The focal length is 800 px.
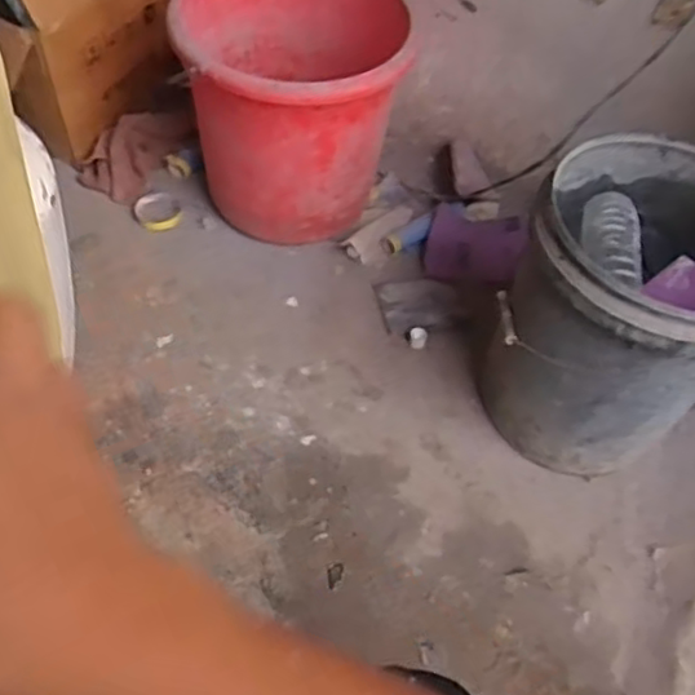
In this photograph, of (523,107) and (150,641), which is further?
(523,107)

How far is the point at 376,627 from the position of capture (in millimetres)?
947

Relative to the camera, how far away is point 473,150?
150.7 cm

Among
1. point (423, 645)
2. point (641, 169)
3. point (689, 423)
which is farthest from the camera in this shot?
point (689, 423)

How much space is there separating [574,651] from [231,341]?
25.30 inches

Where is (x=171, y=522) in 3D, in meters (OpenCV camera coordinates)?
(-0.224, 0.223, 1.004)

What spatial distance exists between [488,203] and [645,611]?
783 mm

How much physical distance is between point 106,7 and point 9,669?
1.369 metres

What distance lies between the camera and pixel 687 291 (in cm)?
101.9

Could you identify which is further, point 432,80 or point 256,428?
point 432,80

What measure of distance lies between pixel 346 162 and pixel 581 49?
42.7 cm

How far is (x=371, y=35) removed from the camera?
1347 mm

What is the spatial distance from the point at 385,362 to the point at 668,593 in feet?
1.656

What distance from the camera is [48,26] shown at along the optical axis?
4.158 ft

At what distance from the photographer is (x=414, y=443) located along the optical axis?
114.8 cm

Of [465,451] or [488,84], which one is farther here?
[488,84]

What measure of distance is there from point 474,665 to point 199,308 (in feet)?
2.172

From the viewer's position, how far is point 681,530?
43.61 inches

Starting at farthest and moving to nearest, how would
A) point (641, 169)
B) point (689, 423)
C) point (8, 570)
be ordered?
1. point (689, 423)
2. point (641, 169)
3. point (8, 570)

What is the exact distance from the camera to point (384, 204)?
4.811 feet

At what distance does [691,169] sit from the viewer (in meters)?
1.056

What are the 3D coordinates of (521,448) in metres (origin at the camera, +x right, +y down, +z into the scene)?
(0.248, 0.147, 1.155)

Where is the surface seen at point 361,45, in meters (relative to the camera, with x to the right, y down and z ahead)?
(0.021, -0.499, 1.368)
